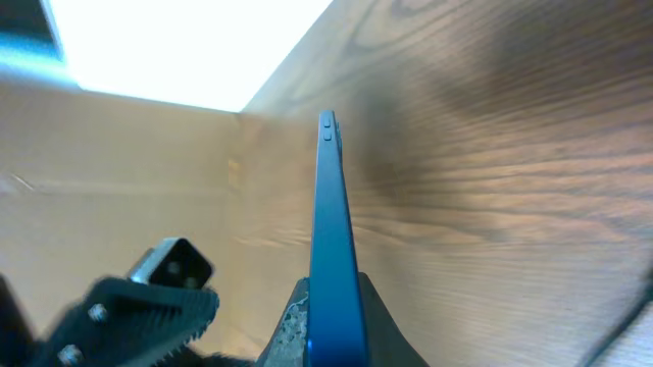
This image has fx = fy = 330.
Looking at this photo, is the spot at pixel (105, 167) or the spot at pixel (351, 153) farther from where the picture was taken? -> The more distant is the spot at pixel (105, 167).
Depth reading at the spot at pixel (641, 187)? -> I'd estimate 17.6 cm.
How far does the camera sit from the spot at pixel (62, 243)? -> About 65.1 cm.
If I'm looking through this camera, how far away is the spot at pixel (212, 180)? -> Roughly 82.0 cm.
How far back from the lens is the spot at pixel (634, 199)? -> Approximately 17.8 cm.
Camera distance of the spot at pixel (211, 344)? -> It's about 76.9 cm away.
Please give distance of the spot at pixel (212, 180) from the spot at pixel (641, 187). -> Best guess: 78.3 cm.
